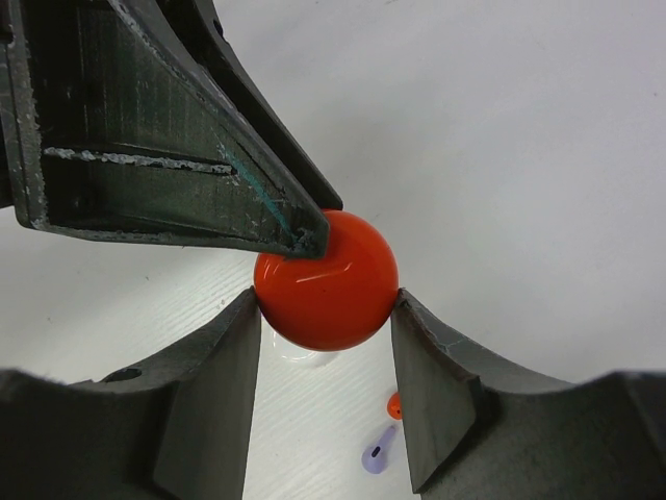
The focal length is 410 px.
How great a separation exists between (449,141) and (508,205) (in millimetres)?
66

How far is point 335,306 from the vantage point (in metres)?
0.131

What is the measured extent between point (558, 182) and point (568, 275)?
0.068m

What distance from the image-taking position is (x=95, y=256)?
1.098ft

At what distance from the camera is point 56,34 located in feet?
0.325

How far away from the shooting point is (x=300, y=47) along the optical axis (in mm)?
340

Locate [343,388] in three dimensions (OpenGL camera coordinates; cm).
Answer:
(0.8, -9.8, -29.0)

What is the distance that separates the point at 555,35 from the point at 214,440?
0.365 metres

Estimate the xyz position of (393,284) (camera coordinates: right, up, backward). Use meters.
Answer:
(0.020, -0.011, -0.134)

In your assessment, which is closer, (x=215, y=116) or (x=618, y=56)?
(x=215, y=116)

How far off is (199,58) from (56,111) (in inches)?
1.90

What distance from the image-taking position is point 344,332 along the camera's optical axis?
5.24 inches

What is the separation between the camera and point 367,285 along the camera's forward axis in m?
0.130

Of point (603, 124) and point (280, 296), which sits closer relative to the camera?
point (280, 296)

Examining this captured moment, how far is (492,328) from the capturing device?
28.3 cm

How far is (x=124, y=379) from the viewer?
0.070m

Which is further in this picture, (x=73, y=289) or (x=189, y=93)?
(x=73, y=289)
